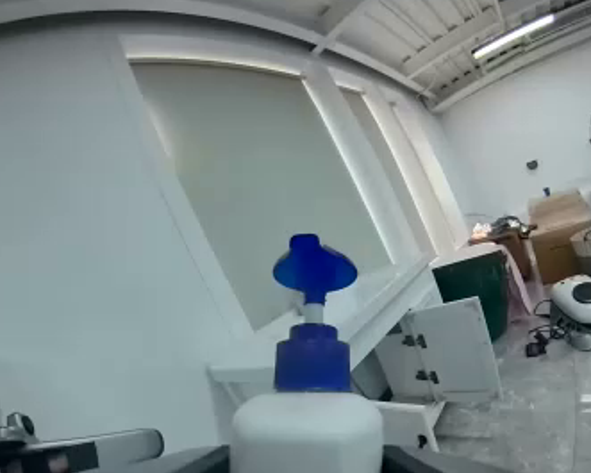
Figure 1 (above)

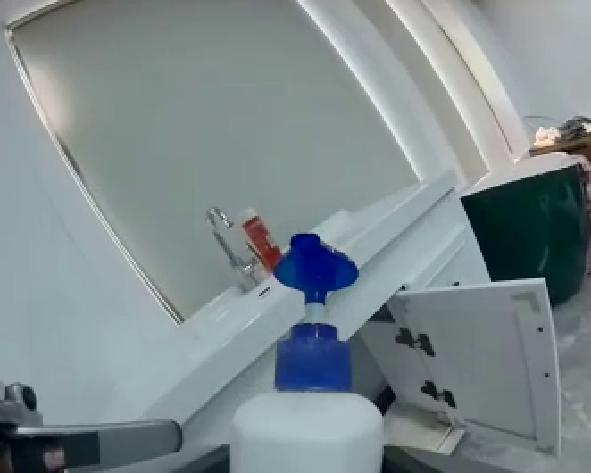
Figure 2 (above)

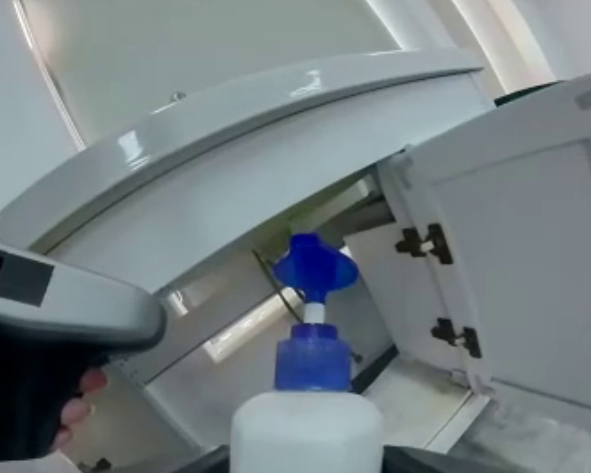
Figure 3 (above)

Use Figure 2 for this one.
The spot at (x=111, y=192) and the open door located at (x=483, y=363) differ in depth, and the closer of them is the open door located at (x=483, y=363).
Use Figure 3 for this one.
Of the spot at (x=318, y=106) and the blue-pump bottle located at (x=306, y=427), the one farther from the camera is the spot at (x=318, y=106).
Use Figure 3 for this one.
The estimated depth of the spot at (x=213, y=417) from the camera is 0.620 m.
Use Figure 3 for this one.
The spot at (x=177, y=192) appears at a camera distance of 0.257 m.
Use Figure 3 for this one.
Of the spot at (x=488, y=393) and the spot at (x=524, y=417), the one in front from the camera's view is the spot at (x=488, y=393).
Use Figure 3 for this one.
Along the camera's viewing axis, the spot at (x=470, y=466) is 0.047 m out.
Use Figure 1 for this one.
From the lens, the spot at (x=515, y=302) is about 1.489 m away.
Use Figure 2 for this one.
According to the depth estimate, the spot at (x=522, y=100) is 2.459 m from the camera.
